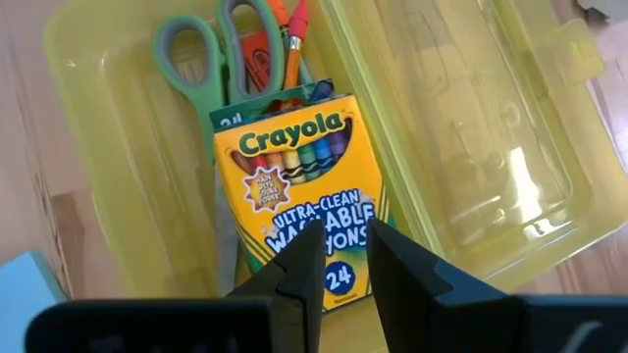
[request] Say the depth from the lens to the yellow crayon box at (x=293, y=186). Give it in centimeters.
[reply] 15.3 centimeters
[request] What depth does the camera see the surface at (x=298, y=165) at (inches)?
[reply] 6.1 inches
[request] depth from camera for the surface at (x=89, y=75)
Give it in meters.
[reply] 0.188 meters
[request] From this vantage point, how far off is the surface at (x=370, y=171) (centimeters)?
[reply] 15.9 centimeters
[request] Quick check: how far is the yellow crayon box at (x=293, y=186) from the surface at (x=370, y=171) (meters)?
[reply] 0.039 meters
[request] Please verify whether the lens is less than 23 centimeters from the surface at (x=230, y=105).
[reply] Yep
